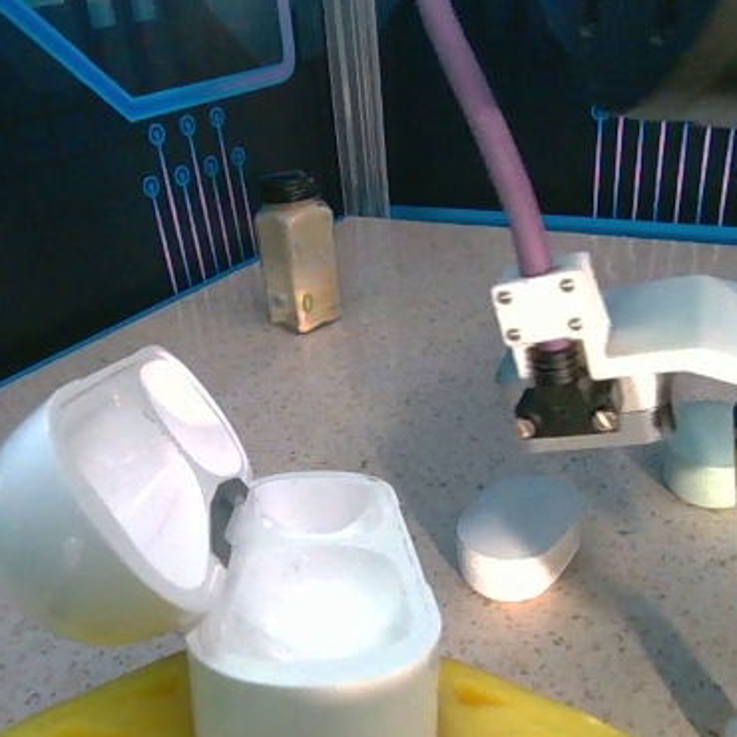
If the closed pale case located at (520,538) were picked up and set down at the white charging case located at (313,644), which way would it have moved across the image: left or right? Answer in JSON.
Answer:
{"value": "left"}
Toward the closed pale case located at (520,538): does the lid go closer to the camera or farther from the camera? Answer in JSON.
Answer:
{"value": "farther"}
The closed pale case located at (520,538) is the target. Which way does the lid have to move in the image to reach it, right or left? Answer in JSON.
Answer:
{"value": "right"}
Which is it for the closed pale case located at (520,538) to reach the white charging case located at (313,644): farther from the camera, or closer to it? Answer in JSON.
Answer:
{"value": "closer"}
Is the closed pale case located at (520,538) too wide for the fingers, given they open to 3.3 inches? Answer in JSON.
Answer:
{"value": false}
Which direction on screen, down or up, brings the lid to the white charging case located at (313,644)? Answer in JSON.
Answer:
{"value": "down"}
